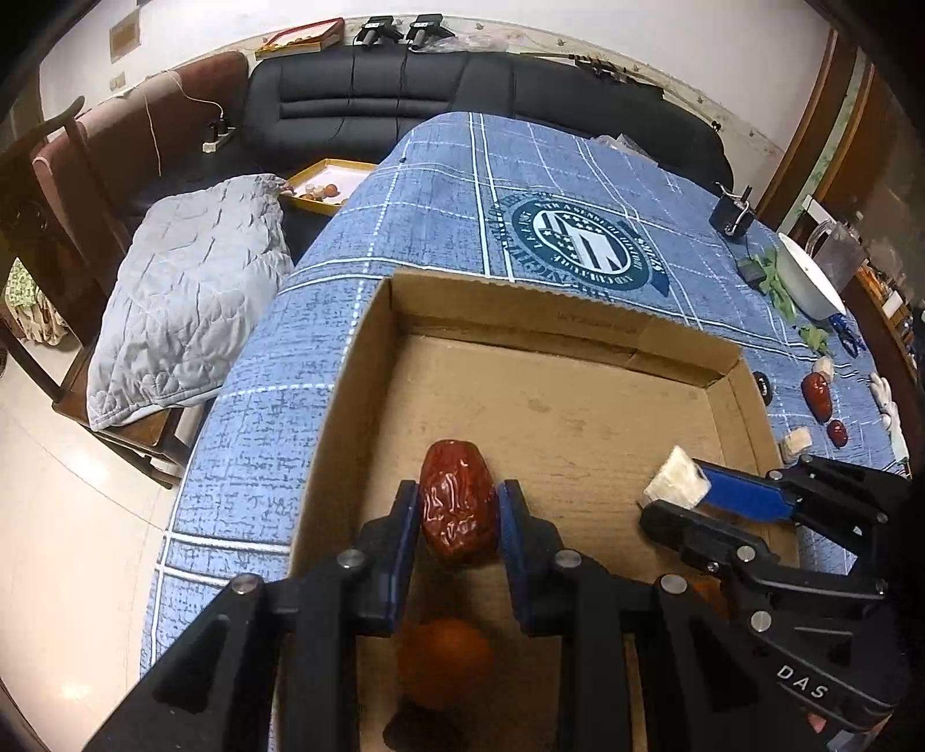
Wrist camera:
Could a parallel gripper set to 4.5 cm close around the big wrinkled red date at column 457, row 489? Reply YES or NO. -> YES
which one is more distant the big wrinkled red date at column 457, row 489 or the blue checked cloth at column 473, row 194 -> the blue checked cloth
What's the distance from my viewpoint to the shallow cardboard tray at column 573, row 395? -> approximately 16.3 cm
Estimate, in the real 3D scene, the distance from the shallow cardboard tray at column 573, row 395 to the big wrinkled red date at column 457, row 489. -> approximately 8.4 cm
